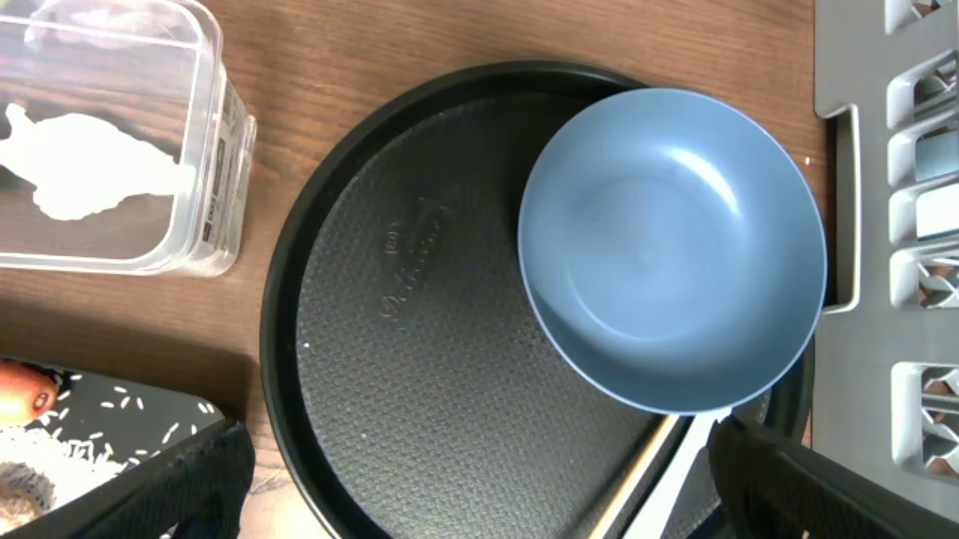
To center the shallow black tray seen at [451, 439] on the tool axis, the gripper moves 2 cm to the left and 16 cm down.
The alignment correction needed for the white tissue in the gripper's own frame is 22 cm to the left and 1 cm up.
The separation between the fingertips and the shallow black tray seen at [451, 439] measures 23 cm.
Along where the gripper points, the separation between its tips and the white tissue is 20 cm.
